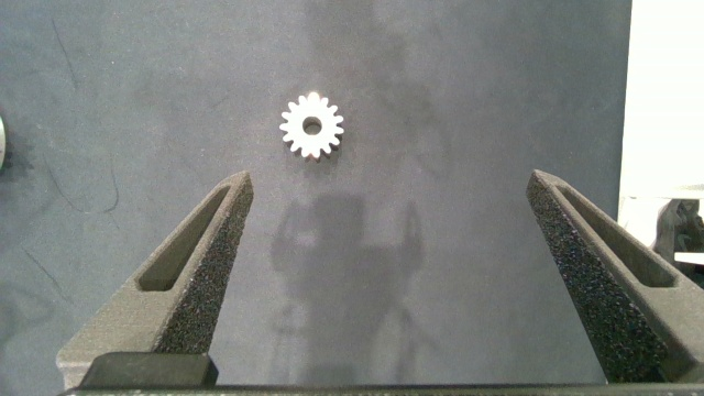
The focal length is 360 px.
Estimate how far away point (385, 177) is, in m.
0.320
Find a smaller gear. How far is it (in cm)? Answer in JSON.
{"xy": [311, 128], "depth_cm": 30.4}
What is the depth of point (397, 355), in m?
0.325
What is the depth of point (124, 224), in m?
0.298
